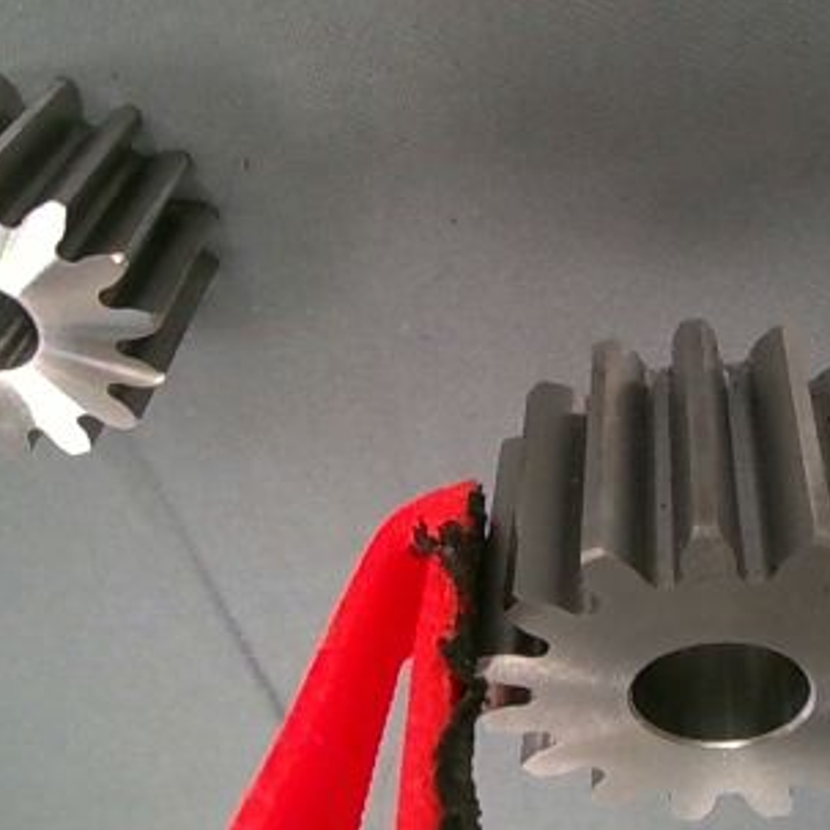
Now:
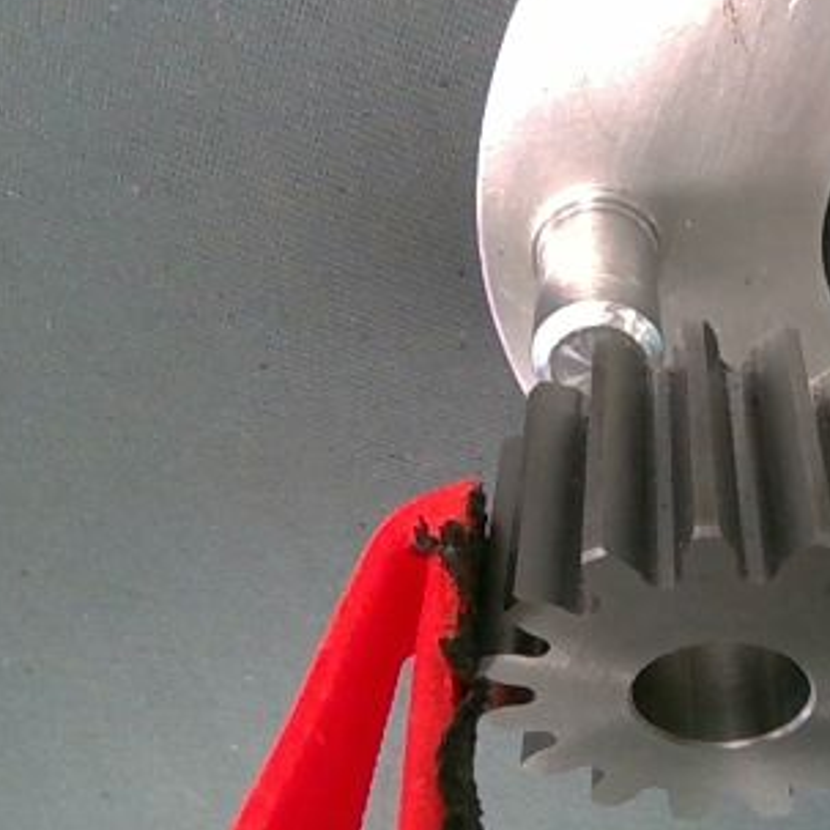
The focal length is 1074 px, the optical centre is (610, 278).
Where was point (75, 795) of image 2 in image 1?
[433, 483]
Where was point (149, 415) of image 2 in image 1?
[628, 35]
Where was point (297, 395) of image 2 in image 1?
[780, 17]
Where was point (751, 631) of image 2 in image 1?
on the gripper
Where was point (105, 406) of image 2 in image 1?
[588, 24]
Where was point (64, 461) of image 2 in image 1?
[527, 89]
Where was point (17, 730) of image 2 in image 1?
[396, 406]
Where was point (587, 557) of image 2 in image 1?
on the gripper
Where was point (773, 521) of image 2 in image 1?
on the gripper
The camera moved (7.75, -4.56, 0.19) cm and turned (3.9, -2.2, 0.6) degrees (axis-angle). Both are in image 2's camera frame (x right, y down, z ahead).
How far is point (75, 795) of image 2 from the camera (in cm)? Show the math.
Same point in image 1: (433, 483)
Lens distortion: small
Corrected for the turn = (433, 483) rotated by (-3.9, 2.2, -0.6) degrees = (475, 560)
Parallax in x = 475 − 75 = 400 px
Pixels from centre = 475 − 610 = -135 px
Depth = (focal length × move right − pixels from centre × move ahead) ÷ parallax = (1074 × 7.75 − (-135) × 0.19) ÷ 400 = (8323.5 − (-25.65)) ÷ 400 = 8349.15 ÷ 400 = 20.9 cm
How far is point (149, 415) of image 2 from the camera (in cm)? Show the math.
Same point in image 1: (628, 35)
Lens distortion: small
Corrected for the turn = (628, 35) rotated by (-3.9, 2.2, -0.6) degrees = (667, 110)
Parallax in x = 667 − 149 = 518 px
Pixels from centre = 667 − 610 = 57 px
Depth = (focal length × move right − pixels from centre × move ahead) ÷ parallax = (1074 × 7.75 − 57 × 0.19) ÷ 518 = (8323.5 − 10.83) ÷ 518 = 8312.67 ÷ 518 = 16.0 cm
